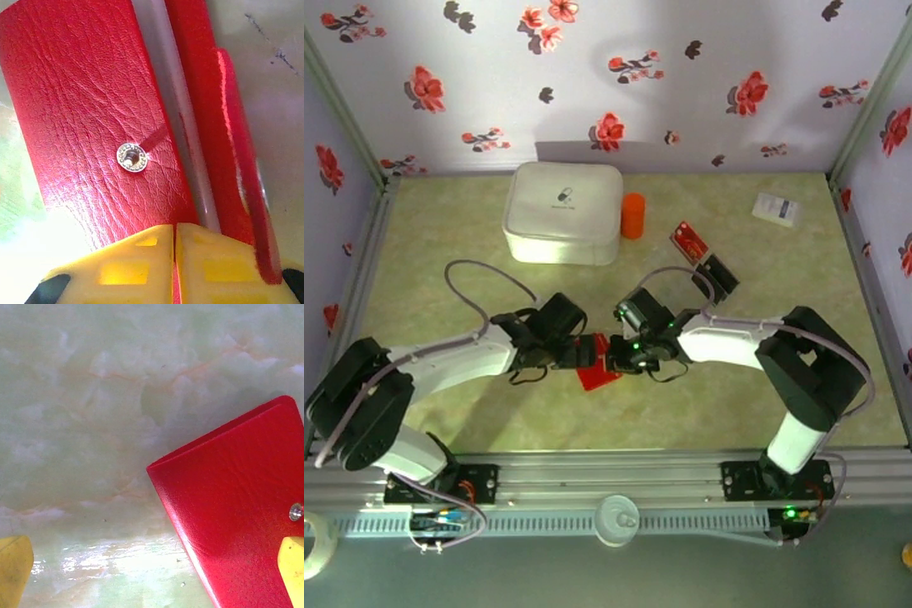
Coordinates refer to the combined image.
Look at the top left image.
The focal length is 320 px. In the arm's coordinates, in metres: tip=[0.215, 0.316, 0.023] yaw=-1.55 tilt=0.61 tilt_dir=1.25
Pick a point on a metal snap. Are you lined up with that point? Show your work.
Metal snap: pixel (131, 157)
Going straight down, the gripper lands at: (196, 219)
Error right in the picture ~ -0.012 m
Error up in the picture ~ 0.024 m
Picture right, in the arm's axes = (cos(yaw), sin(yaw)) = (cos(-1.55), sin(-1.55)) = (0.021, -1.000)
Picture up, in the arm's axes = (-sin(yaw), cos(yaw)) = (1.000, 0.021)
Move = error right * picture right + error up * picture up = -0.012 * (0.021, -1.000) + 0.024 * (1.000, 0.021) = (0.024, 0.013) m
New position = tip + move = (0.215, 0.316) + (0.024, 0.013) = (0.239, 0.329) m
Distance to move = sqrt(0.024**2 + 0.013**2) = 0.027 m
Lined up (within 0.02 m)? 0.027 >= 0.02, so no
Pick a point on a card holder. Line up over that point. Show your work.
Card holder: pixel (92, 91)
Going straight down, the gripper lands at: (196, 219)
Error right in the picture ~ -0.024 m
Error up in the picture ~ 0.043 m
Picture right, in the arm's axes = (cos(yaw), sin(yaw)) = (cos(-1.55), sin(-1.55)) = (0.021, -1.000)
Picture up, in the arm's axes = (-sin(yaw), cos(yaw)) = (1.000, 0.021)
Move = error right * picture right + error up * picture up = -0.024 * (0.021, -1.000) + 0.043 * (1.000, 0.021) = (0.042, 0.025) m
New position = tip + move = (0.215, 0.316) + (0.042, 0.025) = (0.257, 0.341) m
Distance to move = sqrt(0.042**2 + 0.025**2) = 0.049 m
Lined up to begin with (within 0.02 m)? 0.049 >= 0.02, so no
